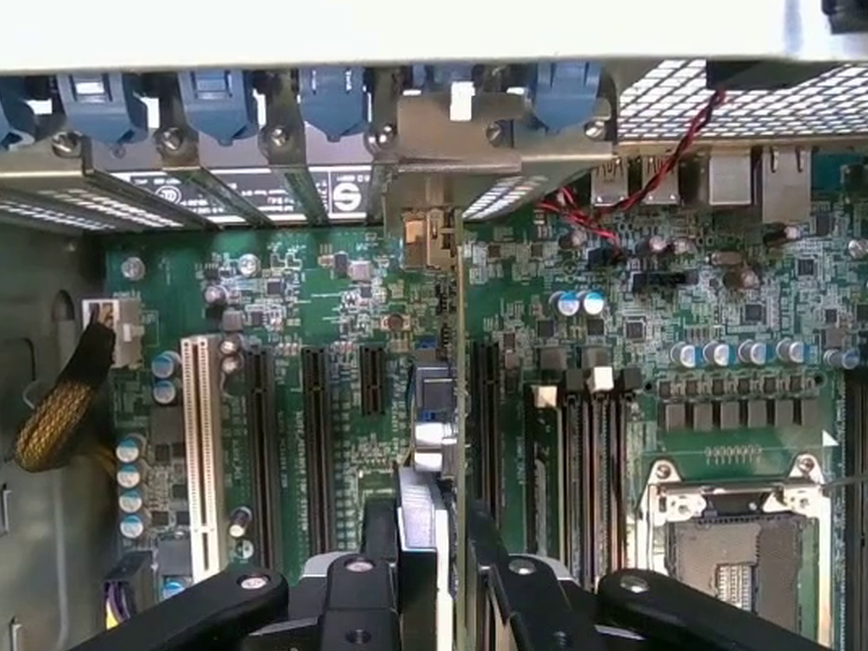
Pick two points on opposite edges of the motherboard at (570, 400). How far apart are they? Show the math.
Real span ≈ 27.9 cm
Endpoints: (114, 400), (865, 400)
Apparent span = 865 - 114 = 751 px
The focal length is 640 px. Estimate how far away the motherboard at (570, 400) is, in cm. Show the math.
Depth = focal length × real span / apparent span = 640 × 27.9 / 751 = 23.8 cm
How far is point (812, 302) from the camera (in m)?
0.238
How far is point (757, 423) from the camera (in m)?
0.232
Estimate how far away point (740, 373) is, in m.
0.239
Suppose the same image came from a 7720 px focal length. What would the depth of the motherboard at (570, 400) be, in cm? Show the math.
Depth = focal length × real span / apparent span = 7720 × 27.9 / 751 = 286.8 cm
